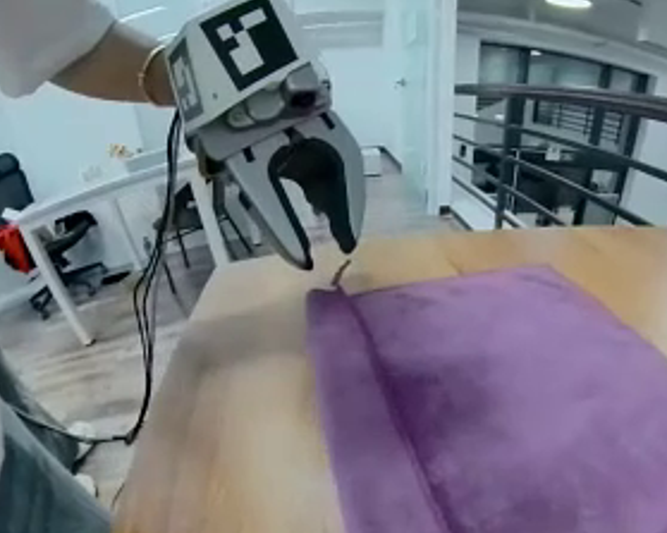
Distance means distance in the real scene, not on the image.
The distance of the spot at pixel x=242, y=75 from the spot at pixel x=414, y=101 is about 121.2 in.
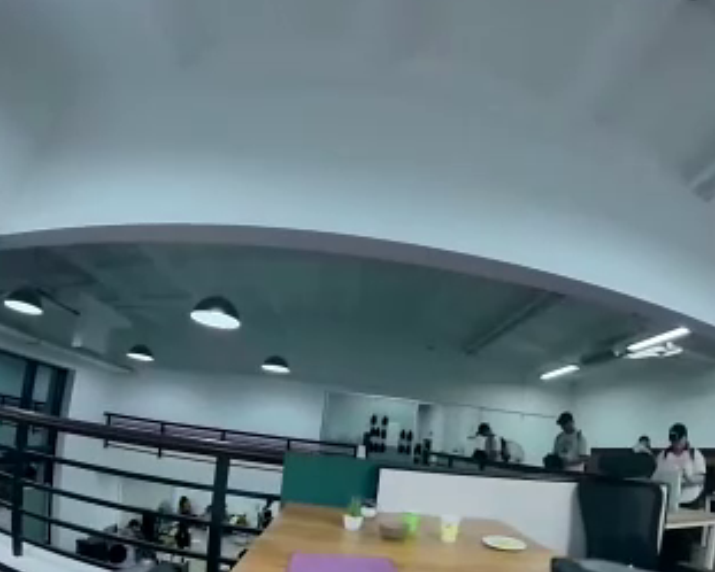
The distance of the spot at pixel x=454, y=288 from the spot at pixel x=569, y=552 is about 140.8 in.
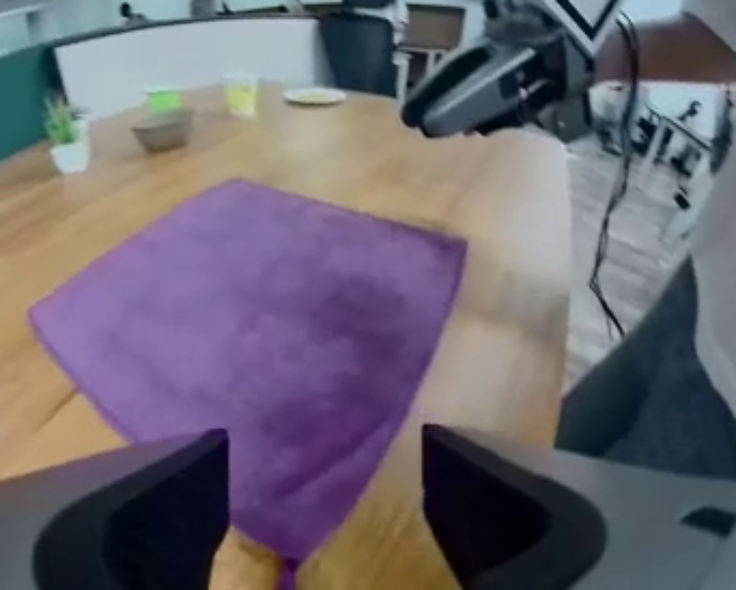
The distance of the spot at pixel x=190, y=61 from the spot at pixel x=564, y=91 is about 40.1 in.
